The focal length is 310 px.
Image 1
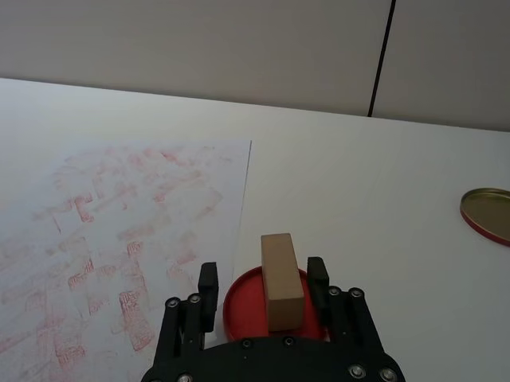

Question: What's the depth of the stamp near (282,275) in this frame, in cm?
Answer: 15.4 cm

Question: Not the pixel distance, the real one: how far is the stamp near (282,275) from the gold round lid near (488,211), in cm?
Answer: 20.7 cm

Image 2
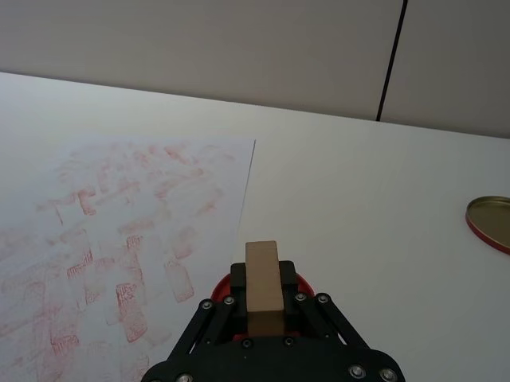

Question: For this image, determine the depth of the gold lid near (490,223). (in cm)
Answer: 24.6 cm

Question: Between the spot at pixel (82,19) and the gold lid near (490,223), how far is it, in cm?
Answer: 56.4 cm

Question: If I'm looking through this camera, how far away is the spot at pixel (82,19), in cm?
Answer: 45.6 cm

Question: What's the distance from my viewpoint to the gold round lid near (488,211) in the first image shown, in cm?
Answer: 25.5 cm

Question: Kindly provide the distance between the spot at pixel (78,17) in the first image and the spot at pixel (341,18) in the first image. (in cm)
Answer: 36.2 cm

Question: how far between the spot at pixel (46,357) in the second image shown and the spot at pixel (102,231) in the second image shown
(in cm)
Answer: 9.4 cm

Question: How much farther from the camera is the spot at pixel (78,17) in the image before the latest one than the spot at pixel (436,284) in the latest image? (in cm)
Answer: 23.2 cm

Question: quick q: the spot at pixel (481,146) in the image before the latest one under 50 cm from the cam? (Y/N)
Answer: Y

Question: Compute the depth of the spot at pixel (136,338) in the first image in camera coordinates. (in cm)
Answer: 17.8 cm

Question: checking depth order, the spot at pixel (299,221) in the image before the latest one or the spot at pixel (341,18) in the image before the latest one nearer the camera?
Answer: the spot at pixel (299,221) in the image before the latest one

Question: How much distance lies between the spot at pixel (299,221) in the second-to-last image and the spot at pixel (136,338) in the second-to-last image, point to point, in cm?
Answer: 14.1 cm

